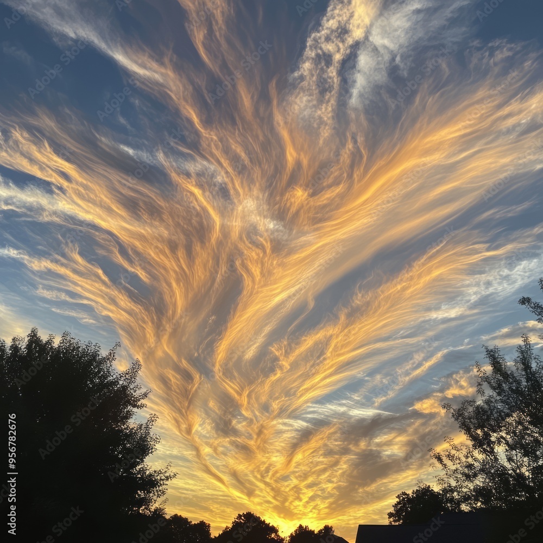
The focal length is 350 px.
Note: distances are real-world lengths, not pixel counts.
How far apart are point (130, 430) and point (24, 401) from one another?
10.2 m

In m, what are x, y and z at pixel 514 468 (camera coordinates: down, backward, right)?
(13.08, -23.39, 16.15)

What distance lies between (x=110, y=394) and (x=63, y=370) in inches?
214

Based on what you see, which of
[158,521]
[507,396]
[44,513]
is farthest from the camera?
[158,521]

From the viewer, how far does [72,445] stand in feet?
84.0

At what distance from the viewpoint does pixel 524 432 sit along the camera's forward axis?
23719mm

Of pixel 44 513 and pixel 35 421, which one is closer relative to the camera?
pixel 44 513

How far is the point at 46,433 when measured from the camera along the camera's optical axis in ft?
80.1

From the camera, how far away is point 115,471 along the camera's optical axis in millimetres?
29828

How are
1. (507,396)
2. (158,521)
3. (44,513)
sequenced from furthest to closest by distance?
(158,521)
(507,396)
(44,513)

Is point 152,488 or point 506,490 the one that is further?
point 152,488

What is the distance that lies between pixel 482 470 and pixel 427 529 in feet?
55.2

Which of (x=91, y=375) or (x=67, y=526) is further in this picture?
(x=91, y=375)

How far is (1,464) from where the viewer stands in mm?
20766

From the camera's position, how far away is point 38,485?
845 inches

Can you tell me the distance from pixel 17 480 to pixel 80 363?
13.1 meters

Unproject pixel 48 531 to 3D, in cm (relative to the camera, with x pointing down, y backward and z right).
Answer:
(1594, -2155, -1365)

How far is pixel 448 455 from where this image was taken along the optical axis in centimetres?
2922

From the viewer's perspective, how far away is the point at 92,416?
3275cm

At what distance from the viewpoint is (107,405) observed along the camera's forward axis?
34375 mm

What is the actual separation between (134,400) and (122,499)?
30.4 feet

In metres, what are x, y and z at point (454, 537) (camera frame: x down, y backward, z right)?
(25.47, -33.66, 17.53)

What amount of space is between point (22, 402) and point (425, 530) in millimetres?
40279
